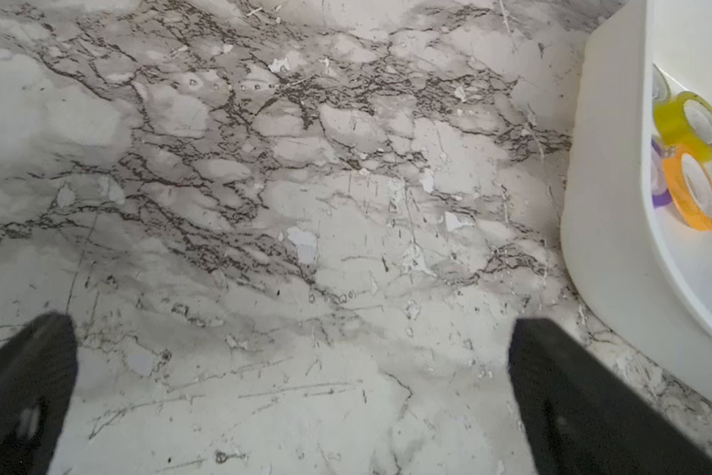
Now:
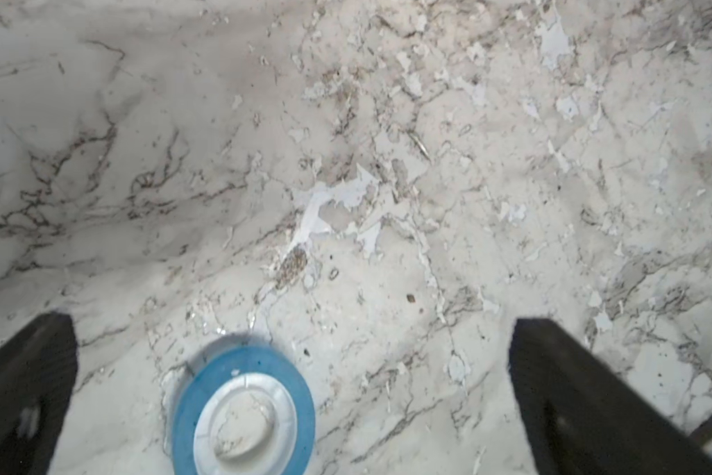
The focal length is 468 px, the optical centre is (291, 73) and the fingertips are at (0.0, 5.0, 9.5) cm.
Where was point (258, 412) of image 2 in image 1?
out of view
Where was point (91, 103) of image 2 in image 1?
[384, 440]
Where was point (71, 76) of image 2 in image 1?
[371, 406]
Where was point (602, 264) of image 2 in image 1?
out of view
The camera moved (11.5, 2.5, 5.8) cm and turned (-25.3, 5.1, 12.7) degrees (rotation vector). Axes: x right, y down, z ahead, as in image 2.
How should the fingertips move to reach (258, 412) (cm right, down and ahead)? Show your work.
In image 1: out of view, so can't triangulate
Estimated depth ≈ 17.9 cm
Right of the camera ≈ -1.3 cm
Down from the camera ≈ 12.1 cm
Offset = (right, down, depth) − fingertips = (-1.3, 12.1, 17.9) − (0.0, 5.0, 9.5) = (-1.3, 7.1, 8.4) cm
Would the fingertips close on that exact spot? no
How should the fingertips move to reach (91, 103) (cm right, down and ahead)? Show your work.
In image 1: (384, 440)
Lens distortion: small
With the camera's turn undone = (384, 440) rotated by (25.3, -5.1, -12.7) degrees = (370, 160)
Shift in x = 370 − 91 = 279 px
Pixels from centre = 370 − 291 = 79 px
Depth = (focal length × move right − pixels from centre × move ahead) / shift = (468 × 11.5 − 79 × 5.8) / 279 = (5382 − 458.2) / 279 = 4923.8 / 279 = 17.6 cm
Right of the camera = (x − centre x) × depth / focal length = (91 − 291) × 17.6 / 468 = -7.5 cm
Down from the camera = (y − centre y) × depth / focal length = (103 − 73) × 17.6 / 468 = 1.1 cm
Offset = (right, down, depth) − fingertips = (-7.5, 1.1, 17.6) − (0.0, 5.0, 9.5) = (-7.5, -3.9, 8.1) cm
Would the fingertips close on that exact spot? no
